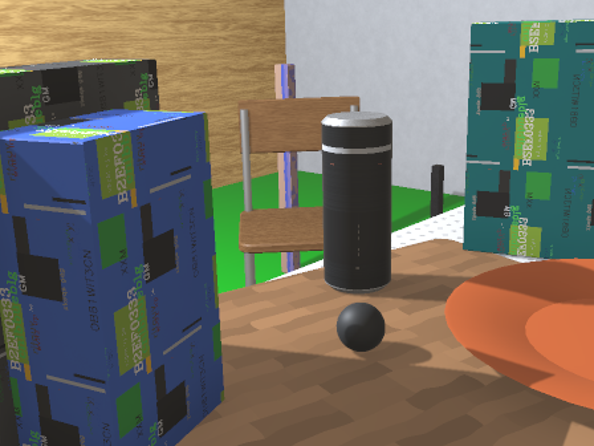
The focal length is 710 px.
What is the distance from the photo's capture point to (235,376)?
0.426 meters

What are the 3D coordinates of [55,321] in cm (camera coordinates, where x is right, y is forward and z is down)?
(-10.6, 30.9, 4.3)

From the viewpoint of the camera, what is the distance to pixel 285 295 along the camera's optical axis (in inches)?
21.57

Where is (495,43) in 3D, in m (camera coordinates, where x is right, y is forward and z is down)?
(0.162, 0.582, -0.147)

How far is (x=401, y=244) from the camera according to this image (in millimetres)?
666

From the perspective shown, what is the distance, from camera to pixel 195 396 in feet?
1.216

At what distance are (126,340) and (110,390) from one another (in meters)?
0.022

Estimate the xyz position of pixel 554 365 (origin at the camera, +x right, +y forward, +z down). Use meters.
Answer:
(0.151, 0.419, 0.083)

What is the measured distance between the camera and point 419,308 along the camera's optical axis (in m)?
0.517

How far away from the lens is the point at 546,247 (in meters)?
0.609

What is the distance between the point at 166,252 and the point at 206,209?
38 millimetres

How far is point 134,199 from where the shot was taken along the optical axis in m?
0.308

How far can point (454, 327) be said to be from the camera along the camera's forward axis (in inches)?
17.60

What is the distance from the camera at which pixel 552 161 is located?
0.588 meters
